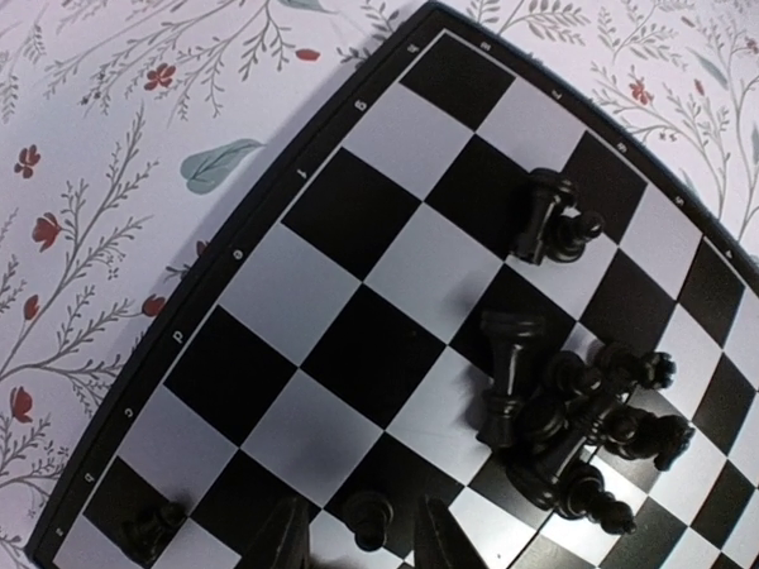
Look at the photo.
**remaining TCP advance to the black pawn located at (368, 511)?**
1.5 cm.

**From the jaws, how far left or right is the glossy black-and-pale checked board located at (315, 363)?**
Left: 1.4 cm.

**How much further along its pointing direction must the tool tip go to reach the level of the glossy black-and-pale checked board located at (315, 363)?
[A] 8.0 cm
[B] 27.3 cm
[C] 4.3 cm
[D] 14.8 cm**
C

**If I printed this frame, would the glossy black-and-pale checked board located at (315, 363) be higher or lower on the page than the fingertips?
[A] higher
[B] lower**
A

